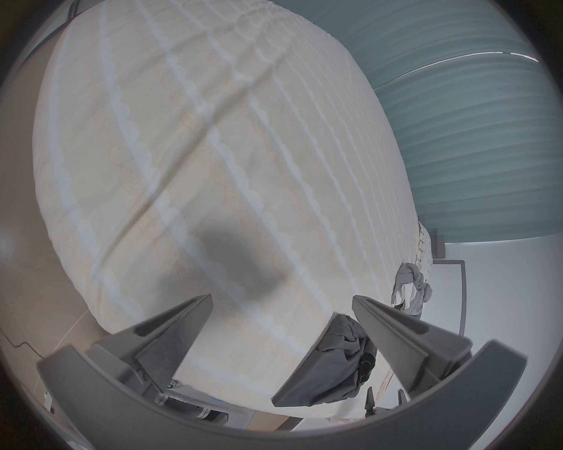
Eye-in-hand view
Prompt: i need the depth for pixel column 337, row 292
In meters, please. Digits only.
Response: 0.241

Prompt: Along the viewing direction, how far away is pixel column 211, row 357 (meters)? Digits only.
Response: 0.115

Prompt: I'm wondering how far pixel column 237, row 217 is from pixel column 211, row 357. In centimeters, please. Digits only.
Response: 14.8

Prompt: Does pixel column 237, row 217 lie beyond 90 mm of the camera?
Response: Yes

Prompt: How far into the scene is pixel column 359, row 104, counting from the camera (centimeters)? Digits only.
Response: 42.7

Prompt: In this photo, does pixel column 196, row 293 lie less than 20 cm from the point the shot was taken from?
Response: Yes

